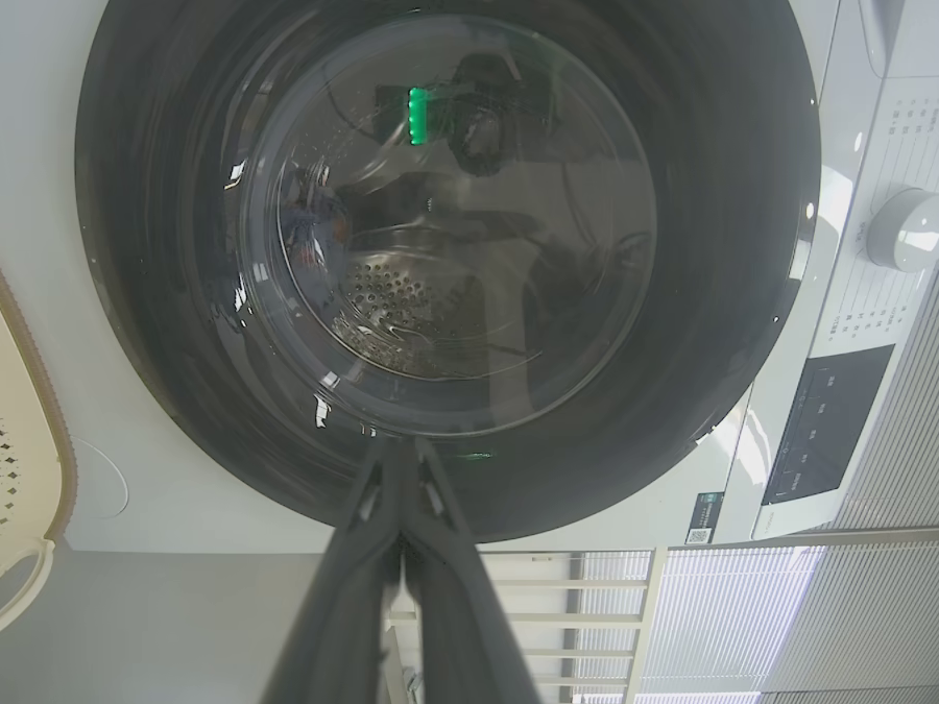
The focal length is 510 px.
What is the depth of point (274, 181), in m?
0.362
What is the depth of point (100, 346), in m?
0.419
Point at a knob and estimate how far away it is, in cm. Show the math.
Pixel: (913, 226)
Opposite edges: (901, 271), (924, 190)
Size in pixels = sqrt((924 - 901)^2 + (271 - 190)^2) = 84 px
Actual size: about 5.3 cm
Depth = focal length * actual size / size in pixels = 510 * 5.3 / 84 = 32.2 cm
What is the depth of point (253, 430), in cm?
39.9
